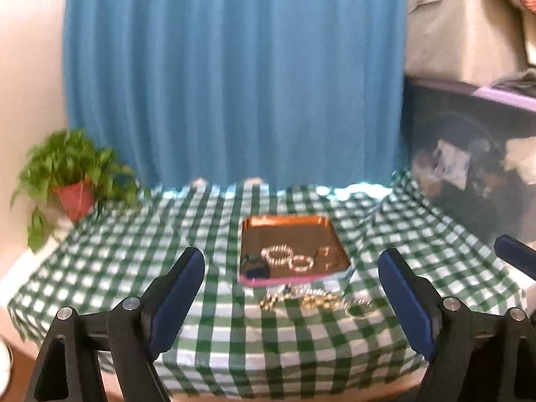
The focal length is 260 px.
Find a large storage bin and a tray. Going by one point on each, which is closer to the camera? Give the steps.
Large storage bin: pixel (503, 161), depth ≈ 45.7 cm
Tray: pixel (311, 235), depth ≈ 68.6 cm
Compare the depths: 45.7 < 68.6
Closer: large storage bin
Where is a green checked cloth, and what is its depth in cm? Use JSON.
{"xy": [232, 348], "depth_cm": 35.8}
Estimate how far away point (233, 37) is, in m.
0.72
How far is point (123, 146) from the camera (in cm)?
77.3
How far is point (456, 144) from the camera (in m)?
0.63
